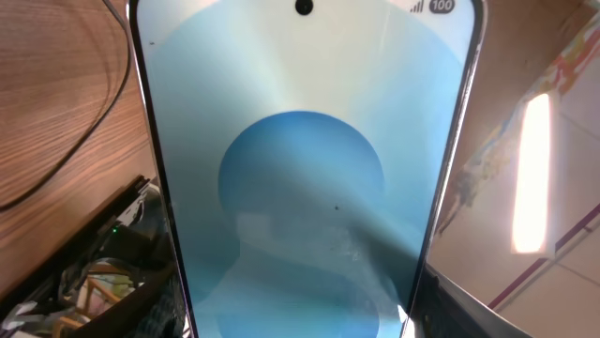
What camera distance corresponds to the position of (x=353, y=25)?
61mm

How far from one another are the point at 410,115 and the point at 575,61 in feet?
11.394

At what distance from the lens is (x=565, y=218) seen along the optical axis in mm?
2502

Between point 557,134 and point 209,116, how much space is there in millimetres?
3349

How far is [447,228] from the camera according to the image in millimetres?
2836

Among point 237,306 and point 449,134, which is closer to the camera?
point 449,134

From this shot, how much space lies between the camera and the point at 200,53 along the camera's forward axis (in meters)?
0.064

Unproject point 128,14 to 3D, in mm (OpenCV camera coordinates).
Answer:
(-35, -32, 61)

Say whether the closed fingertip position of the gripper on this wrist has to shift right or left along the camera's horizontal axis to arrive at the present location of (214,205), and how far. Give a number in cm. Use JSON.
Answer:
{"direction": "left", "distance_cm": 2.1}

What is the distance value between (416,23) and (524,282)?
3327 millimetres

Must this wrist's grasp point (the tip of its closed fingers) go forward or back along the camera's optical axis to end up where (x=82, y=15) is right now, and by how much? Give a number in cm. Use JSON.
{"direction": "forward", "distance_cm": 15.4}

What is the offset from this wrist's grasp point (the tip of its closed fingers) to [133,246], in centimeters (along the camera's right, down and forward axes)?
(-26.7, 8.9, 39.0)

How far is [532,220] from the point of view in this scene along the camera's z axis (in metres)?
2.594

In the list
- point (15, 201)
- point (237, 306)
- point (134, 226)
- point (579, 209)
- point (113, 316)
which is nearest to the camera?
point (113, 316)

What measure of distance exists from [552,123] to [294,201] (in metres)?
3.336

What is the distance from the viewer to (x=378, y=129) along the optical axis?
0.069m

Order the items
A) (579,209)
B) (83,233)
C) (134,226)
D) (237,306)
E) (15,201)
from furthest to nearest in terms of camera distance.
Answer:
(579,209) > (134,226) > (83,233) > (15,201) > (237,306)

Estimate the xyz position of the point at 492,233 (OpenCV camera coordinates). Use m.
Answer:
(1.728, 0.568, 2.710)

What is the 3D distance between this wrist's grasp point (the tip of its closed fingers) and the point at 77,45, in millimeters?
288

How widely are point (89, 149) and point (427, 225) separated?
40.5cm

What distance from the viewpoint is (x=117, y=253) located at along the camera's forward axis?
1.550 feet

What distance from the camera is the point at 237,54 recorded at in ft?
0.208

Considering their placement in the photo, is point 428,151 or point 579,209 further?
point 579,209

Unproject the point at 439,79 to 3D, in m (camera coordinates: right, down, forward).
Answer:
(0.030, -0.019, 0.065)

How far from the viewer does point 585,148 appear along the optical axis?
8.136 feet

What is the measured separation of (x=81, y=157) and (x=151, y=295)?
36.2 centimetres
